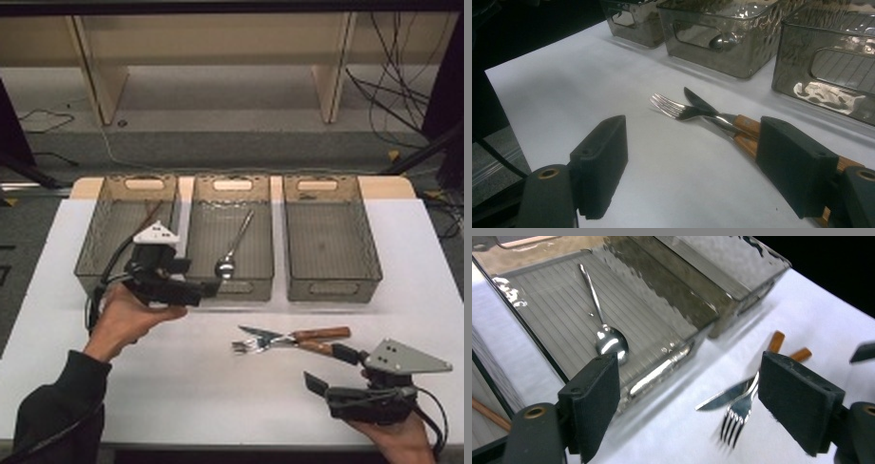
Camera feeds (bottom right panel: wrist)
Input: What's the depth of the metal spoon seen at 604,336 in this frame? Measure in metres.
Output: It's 0.254 m away.
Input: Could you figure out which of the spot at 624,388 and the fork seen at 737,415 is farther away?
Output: Probably the fork seen at 737,415.
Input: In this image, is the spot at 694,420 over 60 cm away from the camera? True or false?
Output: false
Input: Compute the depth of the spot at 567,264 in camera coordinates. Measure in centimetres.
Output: Maybe 31.4 cm.
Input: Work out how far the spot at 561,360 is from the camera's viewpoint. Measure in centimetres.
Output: 22.9 cm from the camera.
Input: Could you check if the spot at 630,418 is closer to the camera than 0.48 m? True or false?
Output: true
